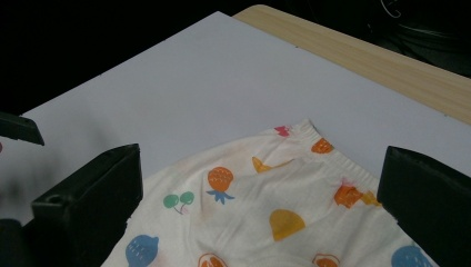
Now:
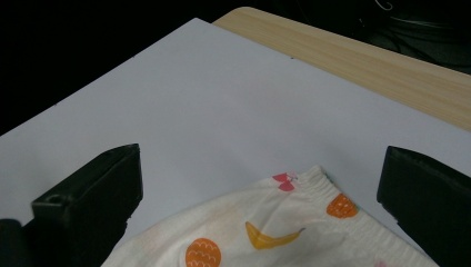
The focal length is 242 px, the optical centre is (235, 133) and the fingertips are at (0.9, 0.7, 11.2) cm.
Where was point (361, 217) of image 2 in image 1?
[334, 153]
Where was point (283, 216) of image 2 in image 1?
[280, 153]
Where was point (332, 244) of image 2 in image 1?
[312, 168]
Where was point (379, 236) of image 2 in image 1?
[345, 164]
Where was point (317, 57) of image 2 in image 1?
[317, 48]
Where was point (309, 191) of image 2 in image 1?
[300, 137]
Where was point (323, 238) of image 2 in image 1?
[306, 165]
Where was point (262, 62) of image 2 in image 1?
[272, 49]
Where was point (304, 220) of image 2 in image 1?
[295, 155]
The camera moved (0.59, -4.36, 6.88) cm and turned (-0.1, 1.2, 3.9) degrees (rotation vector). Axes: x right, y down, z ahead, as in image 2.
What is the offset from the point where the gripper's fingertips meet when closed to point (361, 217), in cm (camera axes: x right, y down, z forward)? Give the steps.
Same point in image 1: (334, 153)
Lens distortion: small
With the camera's turn undone = (334, 153) rotated by (0.1, -1.2, -3.9) degrees = (329, 146)
Shift in y = 146 − 217 = -71 px
Pixels from centre = 146 − 133 = 13 px
Depth = (focal length × move down − pixels from centre × move ahead) / shift = (242 × (-4.36) − 13 × 6.88) / (-71) = (-1055.12 − 89.44) / (-71) = -1144.56 / (-71) = 16.1 cm
Right of the camera = (x − centre x) × depth / focal length = (361 − 235) × 16.1 / 242 = 8.4 cm
Down from the camera = (y − centre y) × depth / focal length = (217 − 133) × 16.1 / 242 = 5.6 cm
From the fingertips = (right, down, depth) − fingertips = (8.4, 5.6, 16.1) − (0.9, 0.7, 11.2) = (7.5, 4.9, 4.9) cm
Is that point where the fingertips would close? no
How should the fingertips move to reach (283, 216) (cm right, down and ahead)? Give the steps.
Same point in image 1: (280, 153)
Lens distortion: small
With the camera's turn undone = (280, 153) rotated by (0.1, -1.2, -3.9) degrees = (276, 150)
Shift in y = 150 − 216 = -66 px
Pixels from centre = 150 − 133 = 17 px
Depth = (focal length × move down − pixels from centre × move ahead) / shift = (242 × (-4.36) − 17 × 6.88) / (-66) = (-1055.12 − 116.96) / (-66) = -1172.08 / (-66) = 17.8 cm
Right of the camera = (x − centre x) × depth / focal length = (283 − 235) × 17.8 / 242 = 3.5 cm
Down from the camera = (y − centre y) × depth / focal length = (216 − 133) × 17.8 / 242 = 6.1 cm
From the fingertips = (right, down, depth) − fingertips = (3.5, 6.1, 17.8) − (0.9, 0.7, 11.2) = (2.6, 5.4, 6.6) cm
Is that point where the fingertips would close? no
